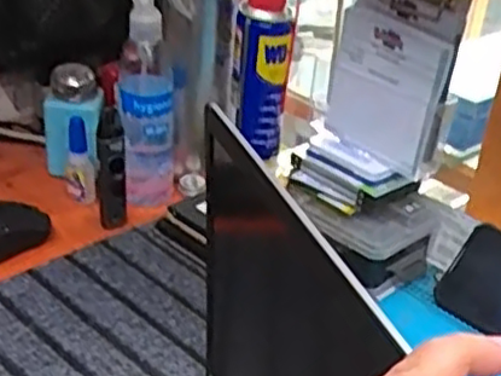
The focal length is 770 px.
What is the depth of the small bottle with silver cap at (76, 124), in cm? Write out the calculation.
Edges: (81, 63), (70, 195)
True span ~ 12.4 cm
Apparent span = sqrt((81 - 70)**2 + (195 - 63)**2) = 132 px
Depth = focal length * true span / apparent span = 770 * 12.4 / 132 = 72.3 cm
